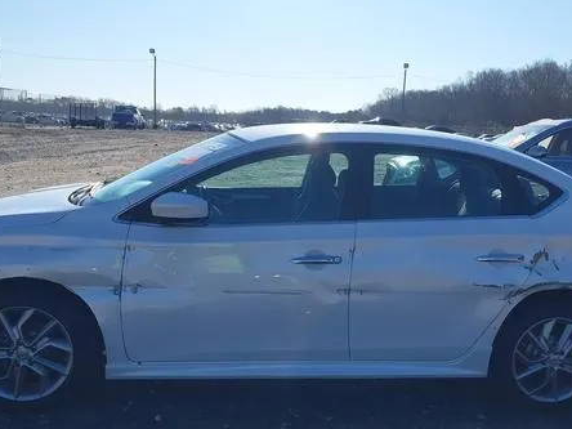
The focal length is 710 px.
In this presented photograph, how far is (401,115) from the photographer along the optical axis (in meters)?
71.3

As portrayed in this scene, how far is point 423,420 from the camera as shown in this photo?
4206 mm

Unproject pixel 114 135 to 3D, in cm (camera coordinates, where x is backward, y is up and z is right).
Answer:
(-4458, 495, -1080)

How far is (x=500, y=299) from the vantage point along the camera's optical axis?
417 cm

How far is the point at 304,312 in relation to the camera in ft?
13.3

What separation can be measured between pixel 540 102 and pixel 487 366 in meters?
70.9

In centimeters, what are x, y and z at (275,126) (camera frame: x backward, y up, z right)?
(-488, 61, -7)

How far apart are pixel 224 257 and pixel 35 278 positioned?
1082 millimetres

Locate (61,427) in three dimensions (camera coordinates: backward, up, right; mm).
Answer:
(-4011, -1192, -1260)

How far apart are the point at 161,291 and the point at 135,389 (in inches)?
34.8

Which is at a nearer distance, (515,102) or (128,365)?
(128,365)

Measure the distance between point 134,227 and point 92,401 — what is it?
1.13 meters

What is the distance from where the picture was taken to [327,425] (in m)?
4.09

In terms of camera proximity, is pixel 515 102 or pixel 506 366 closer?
pixel 506 366

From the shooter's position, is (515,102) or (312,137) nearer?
(312,137)

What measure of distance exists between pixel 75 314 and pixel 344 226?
1.63m

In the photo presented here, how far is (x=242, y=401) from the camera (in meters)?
4.40

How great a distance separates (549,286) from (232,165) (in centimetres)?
203

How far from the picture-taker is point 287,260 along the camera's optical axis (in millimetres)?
4033

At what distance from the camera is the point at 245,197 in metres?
4.56

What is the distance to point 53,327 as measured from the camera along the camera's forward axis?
411cm
